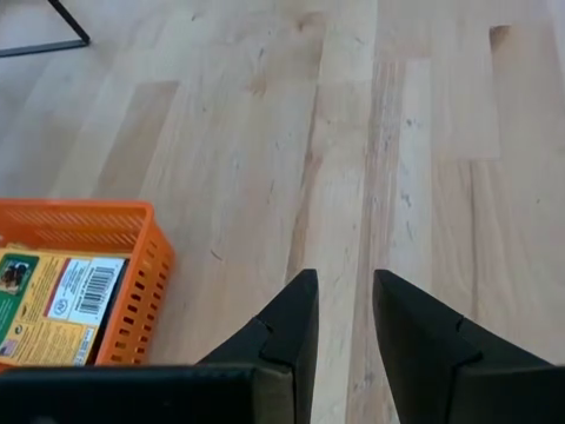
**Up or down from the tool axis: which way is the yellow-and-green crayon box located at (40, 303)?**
down

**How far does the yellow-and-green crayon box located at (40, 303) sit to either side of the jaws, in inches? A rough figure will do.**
7in left

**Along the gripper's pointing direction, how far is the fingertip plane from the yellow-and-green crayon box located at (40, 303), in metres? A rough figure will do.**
around 0.11m

